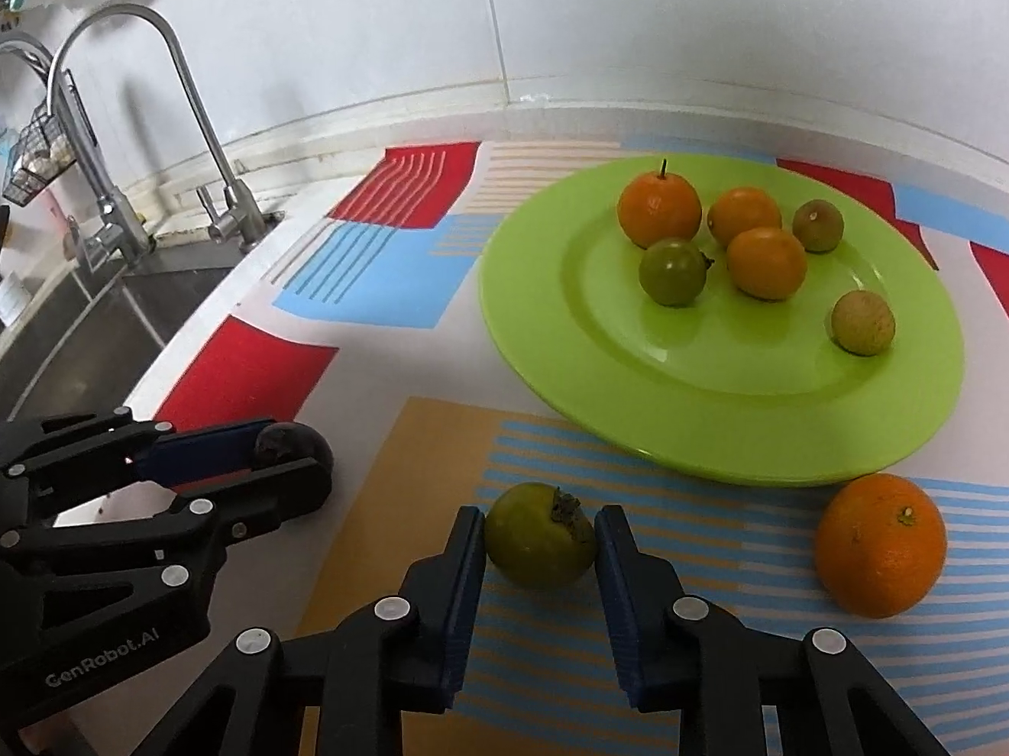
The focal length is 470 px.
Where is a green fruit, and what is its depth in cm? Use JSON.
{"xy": [541, 544], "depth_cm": 10.6}
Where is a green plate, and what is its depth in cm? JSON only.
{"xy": [800, 395], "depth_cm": 14.9}
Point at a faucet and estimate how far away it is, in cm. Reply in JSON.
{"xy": [189, 98], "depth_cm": 22.9}
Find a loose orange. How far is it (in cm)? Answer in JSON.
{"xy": [881, 544], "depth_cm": 9.0}
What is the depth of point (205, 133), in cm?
25.7
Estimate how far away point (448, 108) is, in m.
0.303
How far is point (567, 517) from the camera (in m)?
0.109
